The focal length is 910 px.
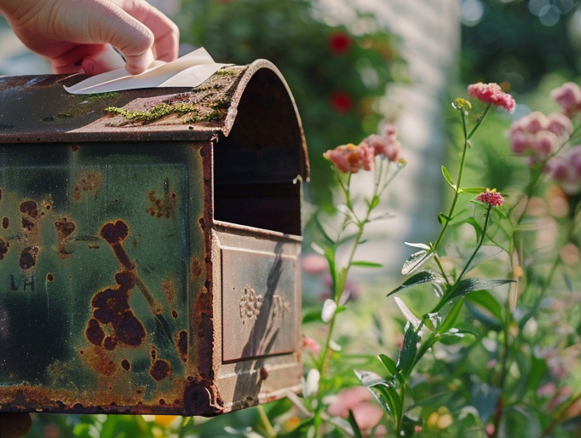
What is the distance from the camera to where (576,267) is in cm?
505

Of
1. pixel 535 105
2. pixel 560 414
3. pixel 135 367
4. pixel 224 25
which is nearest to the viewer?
pixel 135 367

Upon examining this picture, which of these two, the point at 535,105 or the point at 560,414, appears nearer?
the point at 560,414

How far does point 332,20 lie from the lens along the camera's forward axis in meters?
3.63

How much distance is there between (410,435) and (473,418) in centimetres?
41

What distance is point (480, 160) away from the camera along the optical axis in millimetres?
2788

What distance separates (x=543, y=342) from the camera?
198cm

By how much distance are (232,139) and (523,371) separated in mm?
717

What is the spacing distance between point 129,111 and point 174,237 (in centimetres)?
18

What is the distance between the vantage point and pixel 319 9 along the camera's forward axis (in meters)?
3.56

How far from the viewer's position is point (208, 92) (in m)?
1.19

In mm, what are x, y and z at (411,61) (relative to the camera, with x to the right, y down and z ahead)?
(776, -1004, 5836)

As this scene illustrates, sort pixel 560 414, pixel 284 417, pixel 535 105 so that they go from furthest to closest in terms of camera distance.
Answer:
pixel 535 105
pixel 284 417
pixel 560 414

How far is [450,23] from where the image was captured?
23.8 feet

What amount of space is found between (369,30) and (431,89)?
8.59 feet

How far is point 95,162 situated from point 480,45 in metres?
17.4

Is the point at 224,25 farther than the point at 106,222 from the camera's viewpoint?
Yes

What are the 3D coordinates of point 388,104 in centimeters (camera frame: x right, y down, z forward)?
(48, -56, 447)

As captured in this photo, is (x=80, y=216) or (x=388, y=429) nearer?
(x=80, y=216)

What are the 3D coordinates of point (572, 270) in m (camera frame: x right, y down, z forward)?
(1.46, 0.27, 4.70)

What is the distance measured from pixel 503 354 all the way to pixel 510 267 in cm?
20

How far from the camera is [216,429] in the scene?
2.25 metres

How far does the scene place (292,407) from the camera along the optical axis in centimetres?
189
